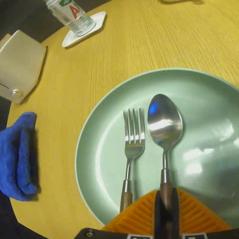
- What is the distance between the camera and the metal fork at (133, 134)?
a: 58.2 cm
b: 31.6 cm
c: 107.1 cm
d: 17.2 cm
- d: 17.2 cm
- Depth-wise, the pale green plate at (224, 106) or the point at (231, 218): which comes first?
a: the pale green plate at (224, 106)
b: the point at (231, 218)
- b: the point at (231, 218)
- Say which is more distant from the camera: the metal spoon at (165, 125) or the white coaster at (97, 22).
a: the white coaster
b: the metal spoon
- a: the white coaster
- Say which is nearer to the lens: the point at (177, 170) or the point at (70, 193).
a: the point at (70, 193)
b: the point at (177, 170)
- b: the point at (177, 170)
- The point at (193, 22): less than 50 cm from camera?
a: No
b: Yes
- b: Yes
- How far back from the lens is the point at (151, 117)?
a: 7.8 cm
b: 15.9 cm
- b: 15.9 cm
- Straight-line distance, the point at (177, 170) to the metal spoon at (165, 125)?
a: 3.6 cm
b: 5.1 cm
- b: 5.1 cm
